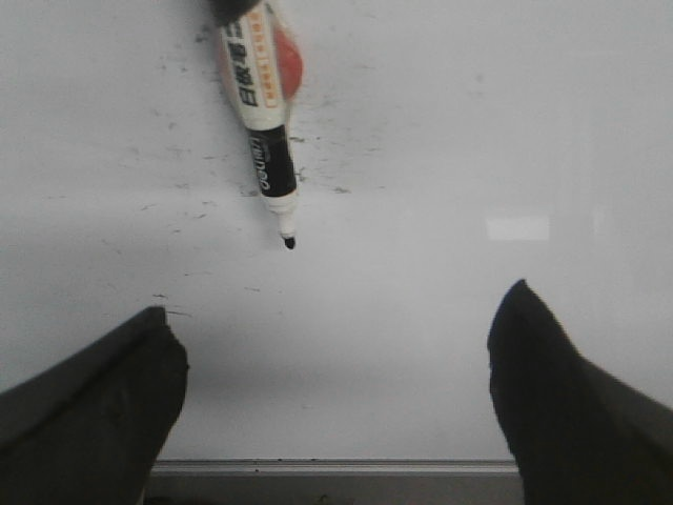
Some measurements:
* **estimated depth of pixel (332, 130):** 21 centimetres.
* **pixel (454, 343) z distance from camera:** 28 centimetres.
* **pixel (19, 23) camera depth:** 18 centimetres.
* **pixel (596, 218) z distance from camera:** 23 centimetres.
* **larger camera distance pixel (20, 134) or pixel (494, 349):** Pixel (20, 134).
